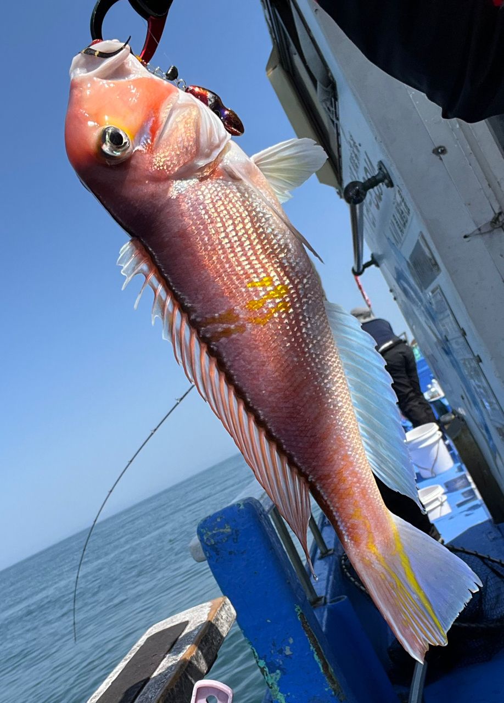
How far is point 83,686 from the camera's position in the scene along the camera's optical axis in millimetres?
12094

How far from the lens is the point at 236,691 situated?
7660mm

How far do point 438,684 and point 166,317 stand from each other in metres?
3.31

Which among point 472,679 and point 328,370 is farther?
point 472,679

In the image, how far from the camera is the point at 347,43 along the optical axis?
2537 millimetres

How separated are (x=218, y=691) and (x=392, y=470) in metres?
2.15

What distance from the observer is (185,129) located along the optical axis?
1.10 m

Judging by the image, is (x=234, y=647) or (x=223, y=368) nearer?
(x=223, y=368)

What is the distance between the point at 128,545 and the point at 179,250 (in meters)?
60.3

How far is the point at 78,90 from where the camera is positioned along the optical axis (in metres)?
1.10

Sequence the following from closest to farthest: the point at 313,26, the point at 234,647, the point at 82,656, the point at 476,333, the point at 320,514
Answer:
1. the point at 476,333
2. the point at 313,26
3. the point at 320,514
4. the point at 234,647
5. the point at 82,656

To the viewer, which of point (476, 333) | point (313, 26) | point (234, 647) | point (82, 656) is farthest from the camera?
point (82, 656)

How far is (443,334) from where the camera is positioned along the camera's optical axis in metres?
3.46

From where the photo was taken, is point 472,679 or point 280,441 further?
point 472,679

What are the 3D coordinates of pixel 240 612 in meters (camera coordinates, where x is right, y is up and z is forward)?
(-0.06, -1.25, 2.46)

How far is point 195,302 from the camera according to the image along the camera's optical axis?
41.3 inches

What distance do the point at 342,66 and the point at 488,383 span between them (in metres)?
1.78

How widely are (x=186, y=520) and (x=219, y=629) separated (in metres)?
47.5

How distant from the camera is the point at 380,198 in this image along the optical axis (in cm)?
331

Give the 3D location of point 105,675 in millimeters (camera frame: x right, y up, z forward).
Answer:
(-3463, -7632, 12094)

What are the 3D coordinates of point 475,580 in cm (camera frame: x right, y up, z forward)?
(43, -44, 99)

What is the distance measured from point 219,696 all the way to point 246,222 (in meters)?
2.54

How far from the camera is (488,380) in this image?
105 inches
